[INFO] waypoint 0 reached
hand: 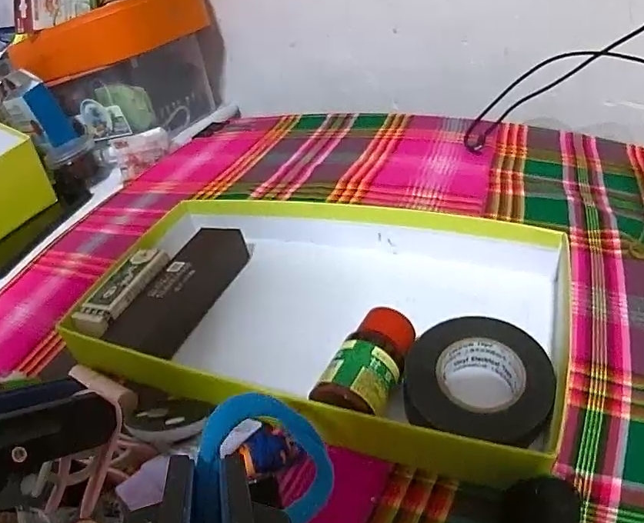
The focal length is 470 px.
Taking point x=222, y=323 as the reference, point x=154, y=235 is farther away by 0.054 m.
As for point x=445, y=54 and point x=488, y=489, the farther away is point x=445, y=54.
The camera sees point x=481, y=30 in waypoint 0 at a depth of 0.539 m.
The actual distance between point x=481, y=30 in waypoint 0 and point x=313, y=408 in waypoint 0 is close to 0.550 m.
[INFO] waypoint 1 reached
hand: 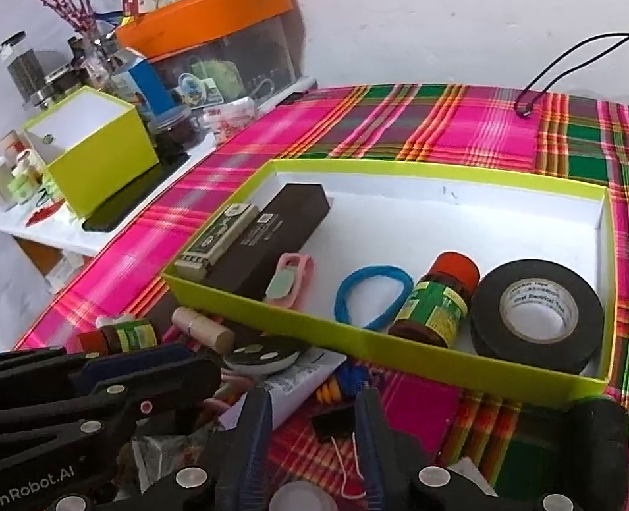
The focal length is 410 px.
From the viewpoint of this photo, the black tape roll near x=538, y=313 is 0.184 m away.
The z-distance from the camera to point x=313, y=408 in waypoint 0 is 0.186 m.
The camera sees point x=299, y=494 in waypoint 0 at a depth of 0.186 m.
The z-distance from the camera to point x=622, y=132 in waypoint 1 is 0.319 m.
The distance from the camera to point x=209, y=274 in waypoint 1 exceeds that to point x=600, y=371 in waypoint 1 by 0.124 m.
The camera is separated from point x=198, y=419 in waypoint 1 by 0.201 m.
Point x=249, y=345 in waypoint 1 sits 0.225 m from the camera.
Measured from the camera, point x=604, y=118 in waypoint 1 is 0.348 m away.
